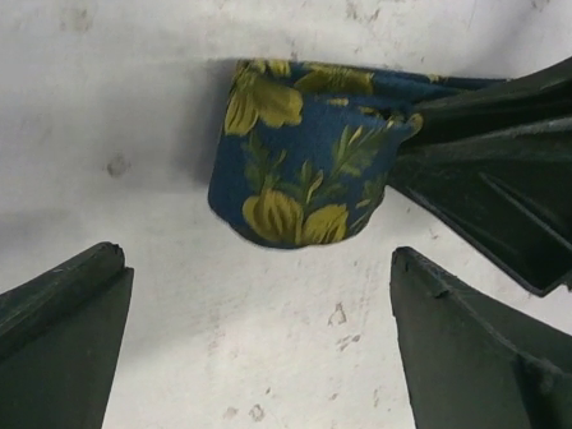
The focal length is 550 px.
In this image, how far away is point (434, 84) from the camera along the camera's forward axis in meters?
0.243

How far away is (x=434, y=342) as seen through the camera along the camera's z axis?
0.355 ft

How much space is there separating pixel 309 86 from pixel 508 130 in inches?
2.96

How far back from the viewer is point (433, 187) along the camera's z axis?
0.214 meters

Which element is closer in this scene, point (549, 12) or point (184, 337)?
point (184, 337)

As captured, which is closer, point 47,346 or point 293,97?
point 47,346

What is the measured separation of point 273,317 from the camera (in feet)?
0.812

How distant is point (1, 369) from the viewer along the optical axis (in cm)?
8.2

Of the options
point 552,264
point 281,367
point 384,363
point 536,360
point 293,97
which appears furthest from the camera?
point 384,363

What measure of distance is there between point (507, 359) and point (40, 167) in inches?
5.46

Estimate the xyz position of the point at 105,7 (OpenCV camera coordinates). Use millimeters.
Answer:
(-53, -60, 157)

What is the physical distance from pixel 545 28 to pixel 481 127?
0.119 meters

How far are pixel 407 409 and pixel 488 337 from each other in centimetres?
29.1

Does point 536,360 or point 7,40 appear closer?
point 536,360

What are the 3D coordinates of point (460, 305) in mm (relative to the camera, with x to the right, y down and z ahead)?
(31, 16, 99)

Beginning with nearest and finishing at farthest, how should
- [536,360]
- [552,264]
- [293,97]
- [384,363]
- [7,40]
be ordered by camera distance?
[536,360]
[7,40]
[293,97]
[552,264]
[384,363]

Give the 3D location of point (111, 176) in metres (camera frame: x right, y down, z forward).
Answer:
(-0.056, -0.012, 0.177)

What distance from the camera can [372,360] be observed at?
0.309 meters

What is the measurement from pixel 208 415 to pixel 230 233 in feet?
0.284

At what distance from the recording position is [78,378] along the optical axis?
11.3 centimetres

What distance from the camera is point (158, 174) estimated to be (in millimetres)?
187

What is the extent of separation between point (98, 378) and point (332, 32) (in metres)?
0.151

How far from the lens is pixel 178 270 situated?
0.206 meters
